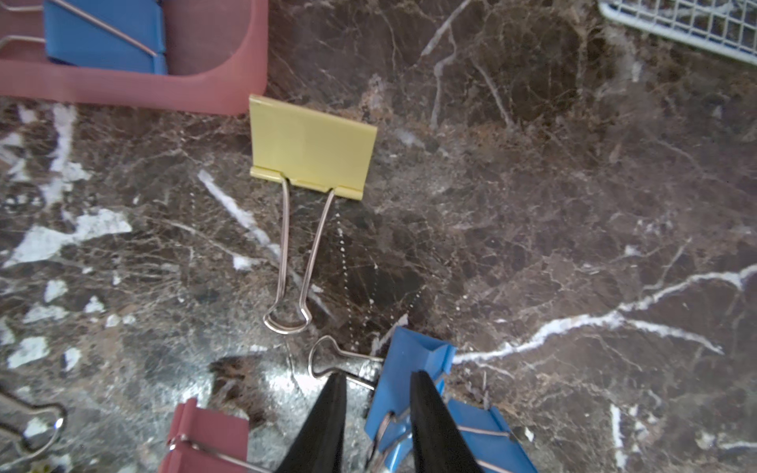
Let me know whether the yellow clip seen at (311, 146) exceeds 3 in in width. True or false? Answer: false
Determine the length of the yellow clip seen at (311, 146). Answer: about 2.0 in
